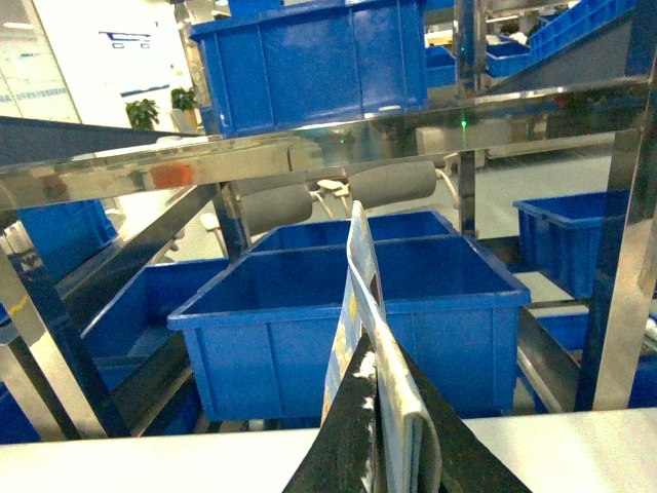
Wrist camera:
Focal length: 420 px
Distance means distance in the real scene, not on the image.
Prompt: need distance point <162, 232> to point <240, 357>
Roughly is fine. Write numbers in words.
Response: sixteen inches

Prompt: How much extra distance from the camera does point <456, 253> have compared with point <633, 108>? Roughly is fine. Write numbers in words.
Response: nineteen inches

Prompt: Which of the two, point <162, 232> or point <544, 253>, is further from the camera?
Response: point <544, 253>

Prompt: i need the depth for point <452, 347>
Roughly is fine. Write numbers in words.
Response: twenty-one inches

